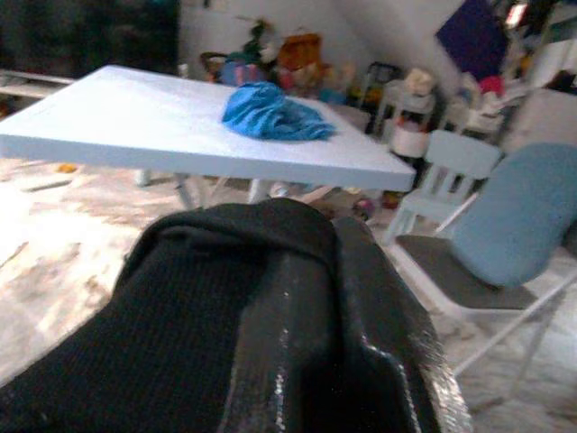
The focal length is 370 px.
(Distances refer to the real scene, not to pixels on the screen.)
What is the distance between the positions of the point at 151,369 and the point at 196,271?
0.03 meters

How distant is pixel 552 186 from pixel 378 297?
1190 mm

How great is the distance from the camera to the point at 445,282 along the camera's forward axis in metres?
0.99

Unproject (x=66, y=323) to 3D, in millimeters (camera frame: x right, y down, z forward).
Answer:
(-665, 330, 1090)

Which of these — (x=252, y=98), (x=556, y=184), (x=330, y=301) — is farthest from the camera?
(x=556, y=184)

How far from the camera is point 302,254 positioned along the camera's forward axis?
0.231 feet

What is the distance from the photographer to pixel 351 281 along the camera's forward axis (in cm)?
6.6

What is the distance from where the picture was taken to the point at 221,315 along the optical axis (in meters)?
0.08

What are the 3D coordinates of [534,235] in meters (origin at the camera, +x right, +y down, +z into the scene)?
(0.665, 0.061, 0.981)

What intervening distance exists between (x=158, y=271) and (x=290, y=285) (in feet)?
0.14

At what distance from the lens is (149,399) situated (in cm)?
7.0

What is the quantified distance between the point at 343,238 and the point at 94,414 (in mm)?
63

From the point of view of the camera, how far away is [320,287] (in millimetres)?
64

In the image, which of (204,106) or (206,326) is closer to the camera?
(206,326)

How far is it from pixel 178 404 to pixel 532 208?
3.877 ft

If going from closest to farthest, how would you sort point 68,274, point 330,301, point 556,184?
point 330,301
point 556,184
point 68,274

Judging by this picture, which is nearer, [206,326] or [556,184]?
[206,326]

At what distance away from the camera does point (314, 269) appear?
0.222 feet

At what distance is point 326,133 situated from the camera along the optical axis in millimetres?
871

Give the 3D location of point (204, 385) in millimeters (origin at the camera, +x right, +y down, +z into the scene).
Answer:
(-16, 34, 72)

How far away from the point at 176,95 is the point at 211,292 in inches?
38.73

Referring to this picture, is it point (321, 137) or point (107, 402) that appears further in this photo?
point (321, 137)

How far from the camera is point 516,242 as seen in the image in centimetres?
100.3
